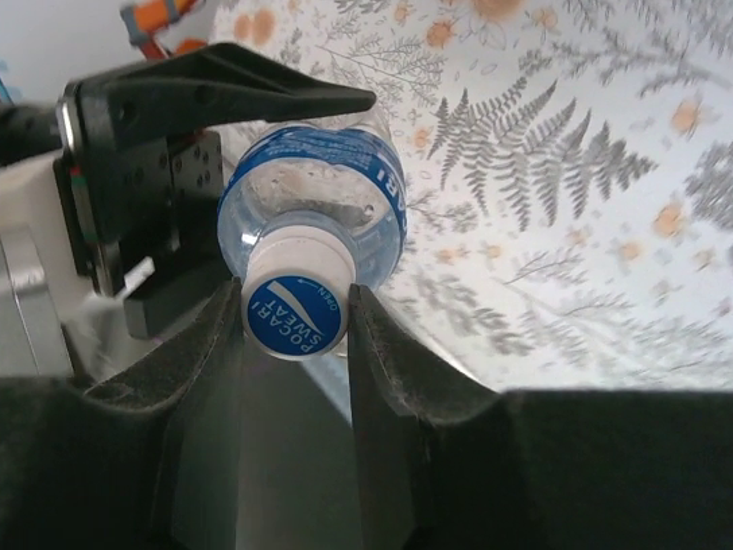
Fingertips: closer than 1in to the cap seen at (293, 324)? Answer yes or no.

yes

